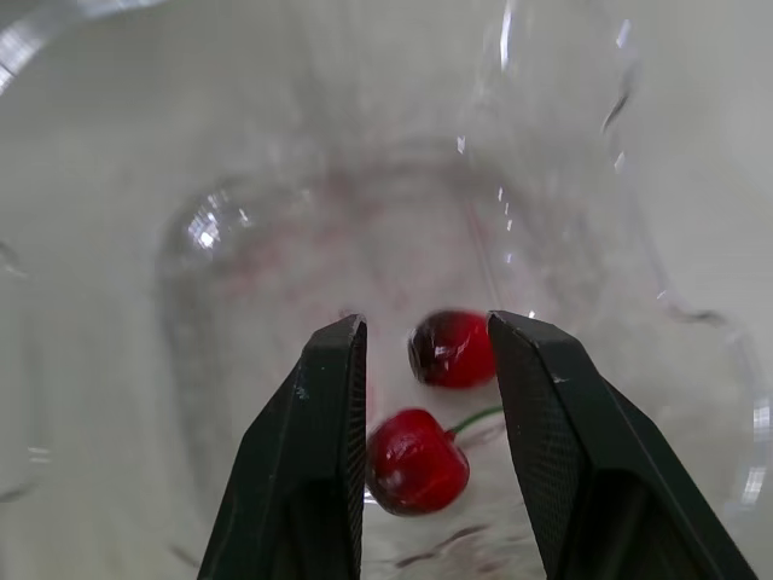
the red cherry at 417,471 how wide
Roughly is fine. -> 3 cm
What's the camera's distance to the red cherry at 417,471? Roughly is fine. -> 13 cm
